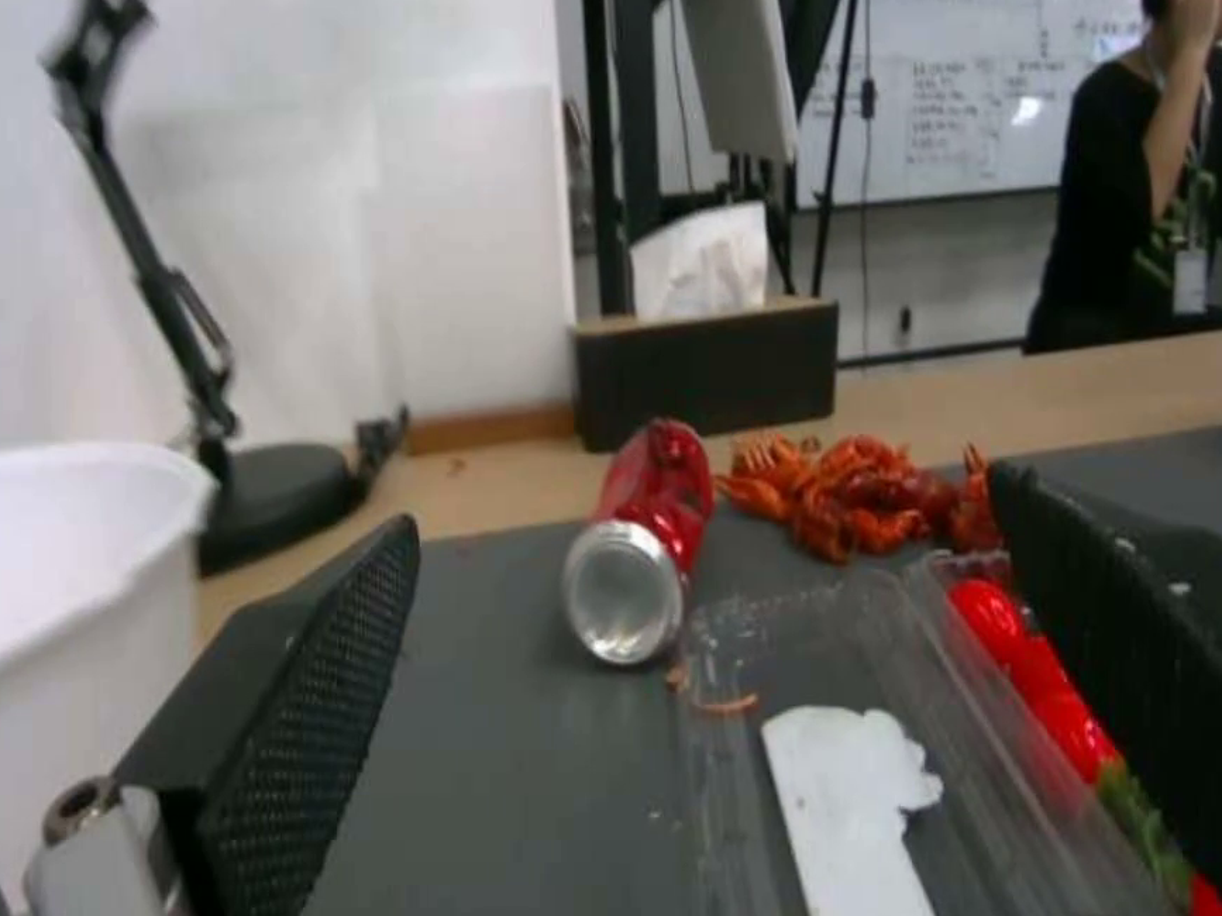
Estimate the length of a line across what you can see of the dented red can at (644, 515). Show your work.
Physical size ≈ 12.8 cm
Endpoints: (605, 660), (670, 421)
Size in the image = √((670 − 605)² + (660 − 421)²) = 248 px
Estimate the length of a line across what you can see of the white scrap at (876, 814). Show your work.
Physical size ≈ 5.3 cm
Endpoints: (787, 838), (940, 797)
Size in the image = √((940 − 787)² + (838 − 797)²) = 158 px
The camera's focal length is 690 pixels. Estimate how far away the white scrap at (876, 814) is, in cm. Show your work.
Depth = focal length × physical size ÷ size in the image = 690 × 5.3 ÷ 158 = 23.1 cm
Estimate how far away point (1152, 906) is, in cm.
18.7
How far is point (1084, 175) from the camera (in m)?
1.66
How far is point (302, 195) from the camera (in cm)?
61.3
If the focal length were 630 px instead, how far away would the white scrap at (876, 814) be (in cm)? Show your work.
Depth = focal length × physical size ÷ size in the image = 630 × 5.3 ÷ 158 = 21.1 cm
